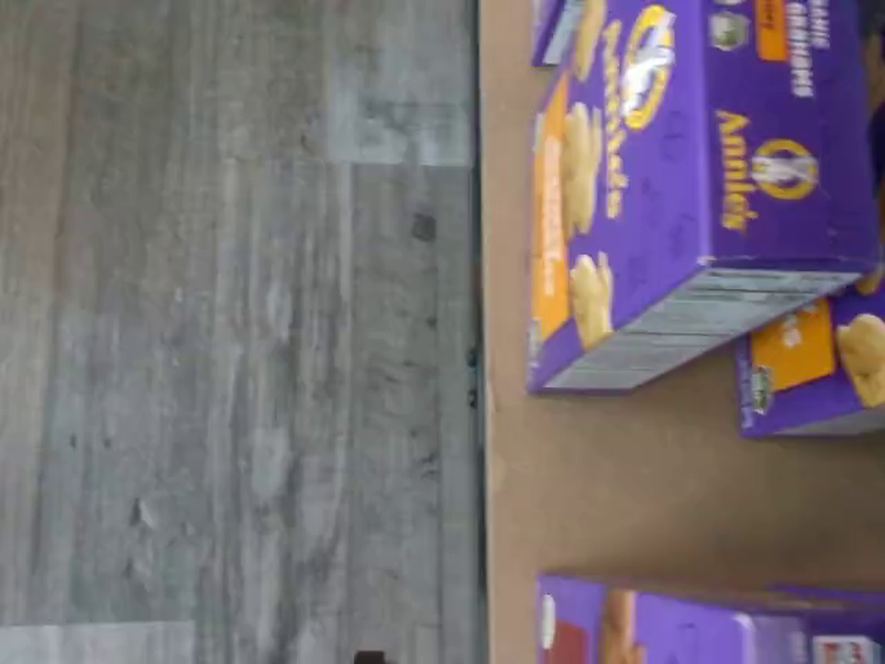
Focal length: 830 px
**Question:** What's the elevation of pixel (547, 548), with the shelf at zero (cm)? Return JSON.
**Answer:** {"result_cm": 0.0}

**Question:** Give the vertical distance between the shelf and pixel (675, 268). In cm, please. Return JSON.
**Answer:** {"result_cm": 18.4}

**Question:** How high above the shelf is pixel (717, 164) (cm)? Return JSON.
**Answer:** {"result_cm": 20.0}

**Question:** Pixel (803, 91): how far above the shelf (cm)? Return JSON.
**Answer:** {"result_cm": 20.1}

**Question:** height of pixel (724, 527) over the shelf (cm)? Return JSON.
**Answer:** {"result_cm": 0.0}

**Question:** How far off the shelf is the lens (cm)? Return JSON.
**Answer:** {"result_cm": 38.4}

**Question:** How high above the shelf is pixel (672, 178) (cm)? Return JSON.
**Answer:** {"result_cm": 18.4}

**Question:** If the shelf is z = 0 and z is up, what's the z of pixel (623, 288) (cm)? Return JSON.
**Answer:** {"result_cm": 14.5}

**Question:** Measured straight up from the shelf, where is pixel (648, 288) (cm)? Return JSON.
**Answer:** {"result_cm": 16.4}

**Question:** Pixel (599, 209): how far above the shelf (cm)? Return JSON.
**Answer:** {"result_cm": 12.7}

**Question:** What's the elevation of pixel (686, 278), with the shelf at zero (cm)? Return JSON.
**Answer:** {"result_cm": 18.8}

